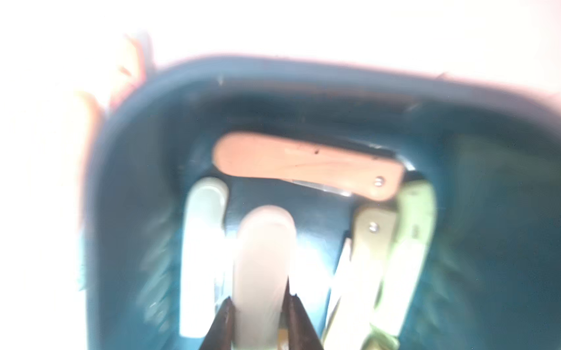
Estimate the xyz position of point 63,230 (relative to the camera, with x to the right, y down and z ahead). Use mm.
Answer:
(-148, 35, 140)

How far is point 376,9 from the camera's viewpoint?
0.405 ft

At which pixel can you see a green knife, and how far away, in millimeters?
(410, 260), 127 millimeters

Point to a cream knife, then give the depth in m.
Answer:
[365,276], 0.133 m

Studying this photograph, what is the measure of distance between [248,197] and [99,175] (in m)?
0.074

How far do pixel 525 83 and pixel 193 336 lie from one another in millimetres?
246

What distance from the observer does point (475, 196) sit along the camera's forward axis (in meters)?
0.101

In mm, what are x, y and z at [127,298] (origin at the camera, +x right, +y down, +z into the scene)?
(-75, 56, 102)

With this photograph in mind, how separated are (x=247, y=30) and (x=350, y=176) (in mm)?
94

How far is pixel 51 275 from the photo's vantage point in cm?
14.6

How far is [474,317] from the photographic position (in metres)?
0.100

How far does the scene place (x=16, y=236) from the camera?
5.56 inches

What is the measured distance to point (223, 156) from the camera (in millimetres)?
122

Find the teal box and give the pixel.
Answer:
[334, 95]

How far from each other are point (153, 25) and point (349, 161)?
0.423 ft

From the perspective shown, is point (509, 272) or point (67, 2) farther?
point (67, 2)

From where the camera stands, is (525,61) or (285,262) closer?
(285,262)

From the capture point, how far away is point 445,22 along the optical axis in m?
0.125

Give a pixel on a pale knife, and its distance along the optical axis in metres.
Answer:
[202,253], 0.134 metres

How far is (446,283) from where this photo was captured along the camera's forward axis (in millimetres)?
115

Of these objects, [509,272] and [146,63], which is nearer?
[509,272]

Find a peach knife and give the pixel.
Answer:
(308, 164)
